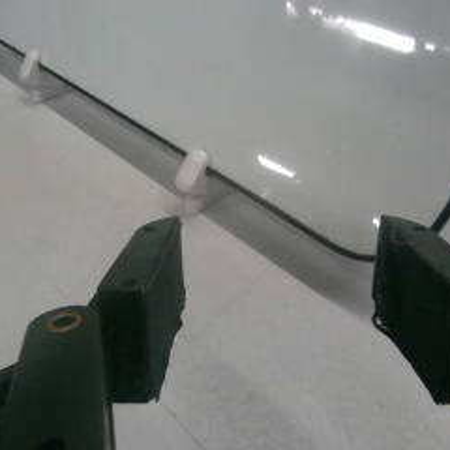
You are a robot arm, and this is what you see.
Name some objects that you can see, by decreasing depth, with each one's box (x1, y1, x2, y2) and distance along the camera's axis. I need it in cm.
- white plastic hook: [19, 51, 68, 103], 29.5 cm
- white plastic hook: [176, 150, 229, 216], 21.2 cm

